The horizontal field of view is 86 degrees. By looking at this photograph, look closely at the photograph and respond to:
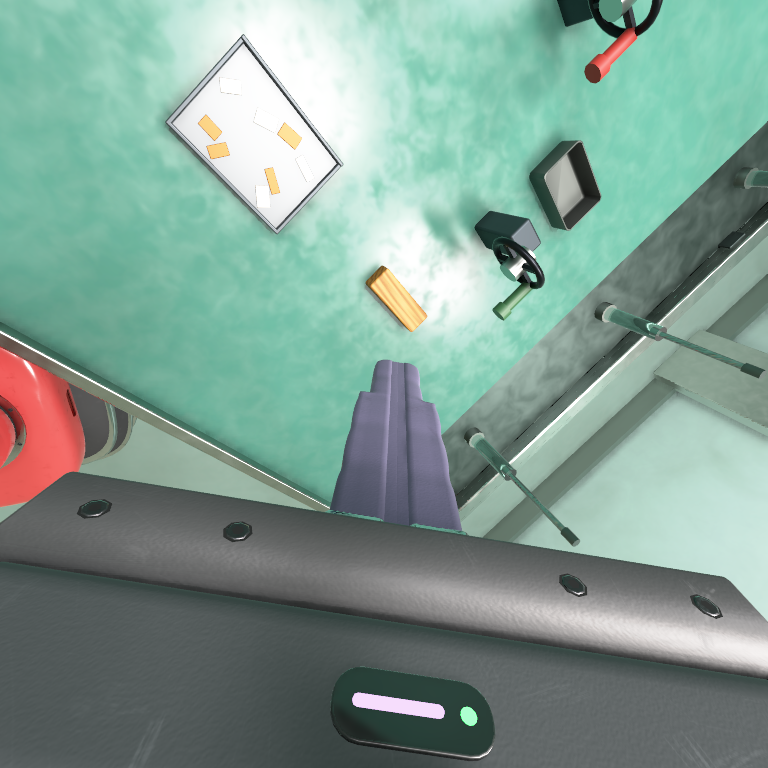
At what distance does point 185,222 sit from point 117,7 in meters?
0.229

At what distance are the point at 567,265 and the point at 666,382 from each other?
7.404 ft

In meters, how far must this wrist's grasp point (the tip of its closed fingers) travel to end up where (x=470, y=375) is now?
0.735

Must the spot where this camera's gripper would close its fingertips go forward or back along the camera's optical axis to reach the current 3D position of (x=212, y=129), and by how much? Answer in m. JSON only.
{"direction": "forward", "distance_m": 0.326}

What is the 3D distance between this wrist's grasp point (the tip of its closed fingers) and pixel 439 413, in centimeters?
74.2

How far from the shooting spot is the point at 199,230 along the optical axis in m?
0.589

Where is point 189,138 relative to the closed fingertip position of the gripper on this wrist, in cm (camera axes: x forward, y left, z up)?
(32.4, 25.9, 32.0)

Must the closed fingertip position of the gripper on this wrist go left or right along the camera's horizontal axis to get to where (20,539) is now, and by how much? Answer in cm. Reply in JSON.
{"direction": "left", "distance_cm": 5.9}

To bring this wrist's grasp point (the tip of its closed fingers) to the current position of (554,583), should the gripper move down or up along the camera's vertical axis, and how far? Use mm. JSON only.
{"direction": "down", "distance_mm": 35}

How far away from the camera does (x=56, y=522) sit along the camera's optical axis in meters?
0.065

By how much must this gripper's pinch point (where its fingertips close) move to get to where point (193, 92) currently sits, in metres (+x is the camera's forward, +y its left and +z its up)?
(0.297, 0.241, 0.360)

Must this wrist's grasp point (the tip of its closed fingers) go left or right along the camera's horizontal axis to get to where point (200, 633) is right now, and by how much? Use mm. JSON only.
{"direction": "left", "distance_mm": 28}

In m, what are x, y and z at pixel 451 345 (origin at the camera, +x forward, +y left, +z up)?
(0.858, -0.142, 0.081)

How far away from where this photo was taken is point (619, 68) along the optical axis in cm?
71.2

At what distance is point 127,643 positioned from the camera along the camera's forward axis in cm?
4.9

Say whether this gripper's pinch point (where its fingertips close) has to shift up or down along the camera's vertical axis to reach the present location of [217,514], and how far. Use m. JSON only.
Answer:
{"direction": "down", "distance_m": 0.023}

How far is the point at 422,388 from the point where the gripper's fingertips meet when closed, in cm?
68.0

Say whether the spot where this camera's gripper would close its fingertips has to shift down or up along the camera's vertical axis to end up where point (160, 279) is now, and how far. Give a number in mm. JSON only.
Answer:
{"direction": "up", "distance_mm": 153}

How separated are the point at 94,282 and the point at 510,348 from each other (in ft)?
2.557

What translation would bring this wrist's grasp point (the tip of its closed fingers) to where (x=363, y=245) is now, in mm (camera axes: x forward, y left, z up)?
(481, 40, 234)
